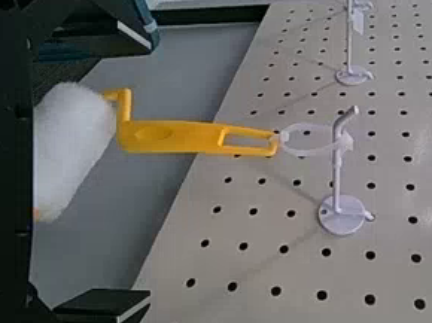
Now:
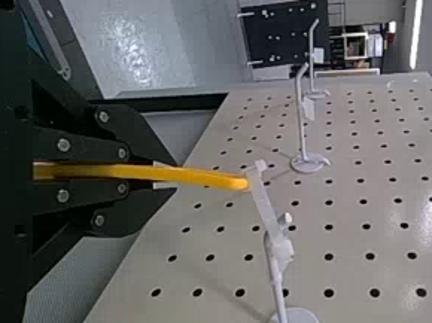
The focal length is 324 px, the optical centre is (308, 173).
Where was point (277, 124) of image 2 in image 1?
[321, 38]
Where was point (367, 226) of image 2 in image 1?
[406, 134]
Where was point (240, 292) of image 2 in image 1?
[297, 182]
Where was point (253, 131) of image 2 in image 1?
[298, 45]
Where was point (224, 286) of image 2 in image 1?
[283, 177]
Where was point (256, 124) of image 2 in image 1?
[300, 37]
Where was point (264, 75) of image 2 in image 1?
out of view
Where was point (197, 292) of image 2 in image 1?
[261, 181]
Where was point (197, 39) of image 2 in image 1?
out of view
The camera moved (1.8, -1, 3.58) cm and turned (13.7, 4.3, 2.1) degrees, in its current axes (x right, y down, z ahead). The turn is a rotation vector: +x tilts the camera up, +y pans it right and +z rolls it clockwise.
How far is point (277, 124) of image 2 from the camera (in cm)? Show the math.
Match in image 1: (321, 38)
Lens distortion: small
With the camera's turn undone = (321, 38) rotated by (-13.7, -4.3, -2.1) degrees = (293, 122)
Disparity in x = 293 - 277 = 16 px
Pixels from centre = 293 - 308 = -15 px
Depth = (focal length * move right - pixels from centre * move ahead) / disparity = (324 * 1.8 - (-15) * 3.58) / 16 = (583.2 - (-53.7)) / 16 = 636.9 / 16 = 39.8 cm
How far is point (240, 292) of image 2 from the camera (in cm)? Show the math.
Match in image 1: (297, 182)
Lens distortion: small
With the camera's turn undone = (297, 182) rotated by (-13.7, -4.3, -2.1) degrees = (273, 263)
Disparity in x = 273 - 240 = 33 px
Pixels from centre = 273 - 308 = -35 px
Depth = (focal length * move right - pixels from centre * move ahead) / disparity = (324 * 1.8 - (-35) * 3.58) / 33 = (583.2 - (-125.3)) / 33 = 708.5 / 33 = 21.5 cm
